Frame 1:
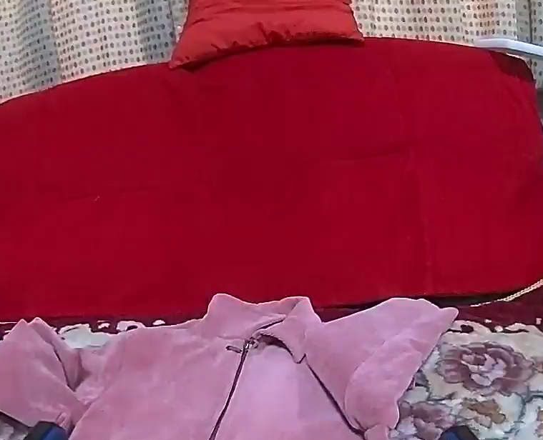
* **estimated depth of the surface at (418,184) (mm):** 777
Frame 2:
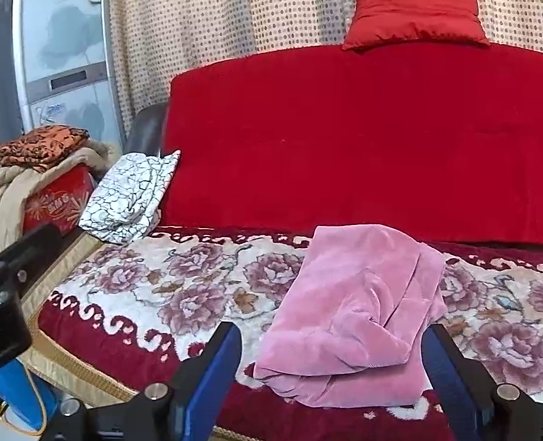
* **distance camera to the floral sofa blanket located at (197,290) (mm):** 607
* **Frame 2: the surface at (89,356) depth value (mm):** 520
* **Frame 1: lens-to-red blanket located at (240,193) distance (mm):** 819
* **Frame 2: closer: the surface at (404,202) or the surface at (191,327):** surface at (191,327)
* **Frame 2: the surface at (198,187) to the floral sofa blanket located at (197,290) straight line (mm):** 428
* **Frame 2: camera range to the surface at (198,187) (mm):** 959
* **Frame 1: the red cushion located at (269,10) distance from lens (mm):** 917
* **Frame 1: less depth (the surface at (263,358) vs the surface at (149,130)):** surface at (263,358)
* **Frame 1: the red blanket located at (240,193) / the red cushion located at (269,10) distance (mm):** 442
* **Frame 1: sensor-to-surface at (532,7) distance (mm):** 977
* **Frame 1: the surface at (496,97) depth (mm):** 826
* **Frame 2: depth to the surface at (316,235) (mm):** 566
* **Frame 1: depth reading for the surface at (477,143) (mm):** 796
